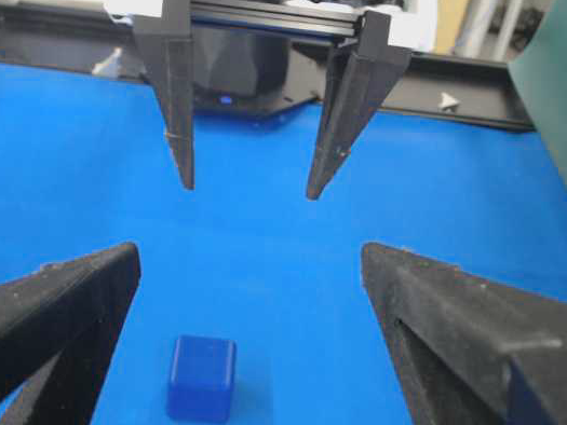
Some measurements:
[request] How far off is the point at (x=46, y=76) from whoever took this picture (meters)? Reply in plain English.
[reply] About 0.758 meters from the camera.
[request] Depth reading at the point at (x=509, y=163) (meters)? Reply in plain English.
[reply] That's 0.759 meters.
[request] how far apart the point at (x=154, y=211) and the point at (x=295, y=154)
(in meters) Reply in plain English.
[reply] Around 0.172 meters, point to point.
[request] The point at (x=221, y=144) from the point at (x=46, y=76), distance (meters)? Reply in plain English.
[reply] Just about 0.217 meters.
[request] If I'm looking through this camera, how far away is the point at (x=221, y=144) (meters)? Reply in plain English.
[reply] That's 0.706 meters.
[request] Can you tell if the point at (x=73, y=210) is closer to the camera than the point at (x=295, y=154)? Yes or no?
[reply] yes
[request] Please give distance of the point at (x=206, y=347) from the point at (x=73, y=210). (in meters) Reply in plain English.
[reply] Straight line: 0.217 meters.
